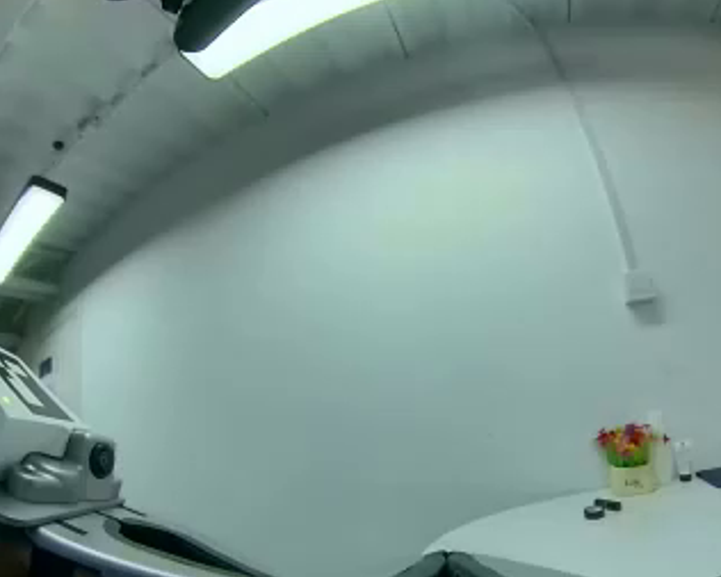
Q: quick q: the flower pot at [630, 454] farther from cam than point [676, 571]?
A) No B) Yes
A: B) Yes
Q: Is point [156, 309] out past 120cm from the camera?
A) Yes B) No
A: A) Yes
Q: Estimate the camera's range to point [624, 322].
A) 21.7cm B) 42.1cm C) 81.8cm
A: C) 81.8cm
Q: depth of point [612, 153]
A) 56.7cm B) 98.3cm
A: B) 98.3cm
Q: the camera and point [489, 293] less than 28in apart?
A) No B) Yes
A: A) No
